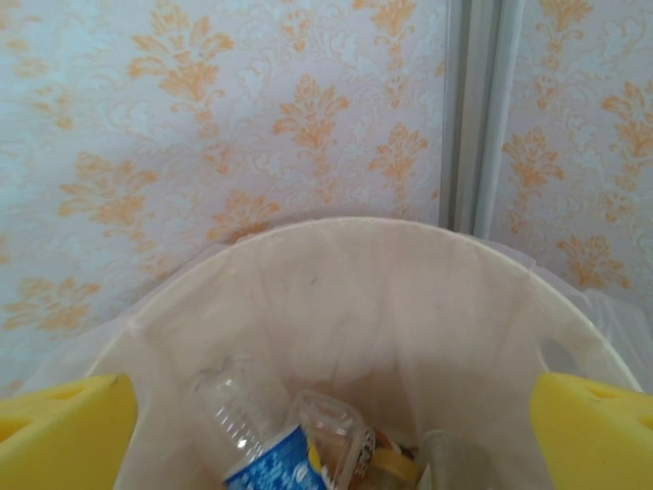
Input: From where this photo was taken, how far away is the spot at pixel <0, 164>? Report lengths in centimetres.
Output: ~21.1 centimeters
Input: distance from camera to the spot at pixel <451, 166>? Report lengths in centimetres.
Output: ~36.3 centimeters
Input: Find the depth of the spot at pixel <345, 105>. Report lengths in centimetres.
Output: ~29.1 centimeters
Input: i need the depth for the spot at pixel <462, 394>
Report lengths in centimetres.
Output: ~31.5 centimeters
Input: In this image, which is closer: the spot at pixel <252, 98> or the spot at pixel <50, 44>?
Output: the spot at pixel <50, 44>
